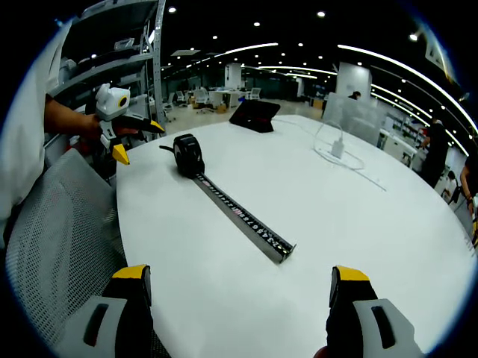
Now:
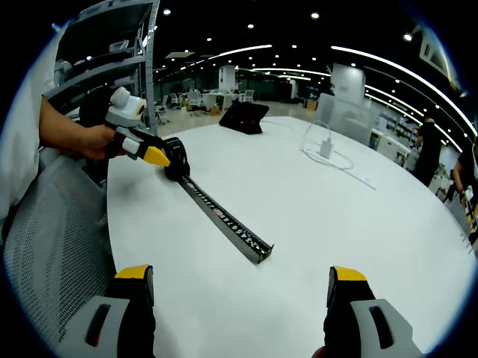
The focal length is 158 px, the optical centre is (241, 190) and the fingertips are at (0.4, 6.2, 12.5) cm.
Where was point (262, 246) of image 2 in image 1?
[284, 246]
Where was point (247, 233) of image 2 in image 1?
[268, 232]
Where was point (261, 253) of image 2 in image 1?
[283, 252]
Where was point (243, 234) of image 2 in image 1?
[265, 234]
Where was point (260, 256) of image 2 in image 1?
[283, 255]
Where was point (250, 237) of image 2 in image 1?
[272, 237]
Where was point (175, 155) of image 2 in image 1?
[190, 152]
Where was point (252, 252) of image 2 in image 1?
[274, 252]
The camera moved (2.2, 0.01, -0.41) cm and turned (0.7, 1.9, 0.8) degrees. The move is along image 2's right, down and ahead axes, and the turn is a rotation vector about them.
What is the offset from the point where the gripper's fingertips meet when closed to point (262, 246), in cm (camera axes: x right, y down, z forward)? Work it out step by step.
Match in image 1: (284, 246)
Lens distortion: too large to triangulate
Depth: about 19.3 cm
Right of the camera: about 2.7 cm
Down from the camera: about 7.3 cm
From the fingertips = (right, down, depth) - fingertips = (2.7, 7.3, 19.3) - (0.4, 6.2, 12.5) = (2.3, 1.1, 6.8) cm
Would closing now pinch that exact spot? no
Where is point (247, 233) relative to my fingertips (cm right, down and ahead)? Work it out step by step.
Match in image 1: (268, 232)
Lens distortion: small
Without the rotation = (268, 232) rotated by (-0.7, -1.9, -0.8) degrees = (263, 234)
Disparity in x = 263 - 247 = 16 px
Pixels from centre = 263 - 241 = 22 px
Depth = (focal length * move right - pixels from centre * move ahead) / disparity = (158 * 2.2 - 22 * (-0.41)) / 16 = (347.6 - (-9.02)) / 16 = 356.62 / 16 = 22.3 cm
Right of the camera = (x - centre x) * depth / focal length = (247 - 241) * 22.3 / 158 = 0.8 cm
Down from the camera = (y - centre y) * depth / focal length = (233 - 190) * 22.3 / 158 = 6.1 cm
From the fingertips = (right, down, depth) - fingertips = (0.8, 6.1, 22.3) - (0.4, 6.2, 12.5) = (0.4, -0.1, 9.8) cm
Would closing now pinch that exact spot? no
